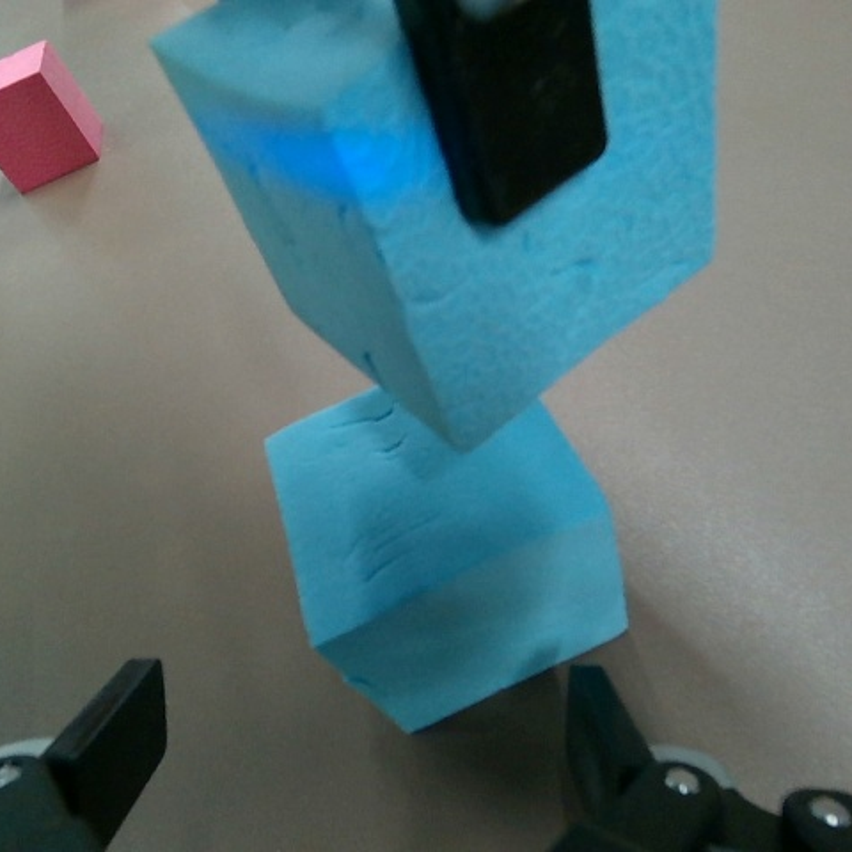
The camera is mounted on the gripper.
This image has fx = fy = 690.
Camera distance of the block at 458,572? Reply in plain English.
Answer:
Measured from the camera, the block at 458,572 is 13.2 cm away.
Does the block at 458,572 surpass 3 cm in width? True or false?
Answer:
True
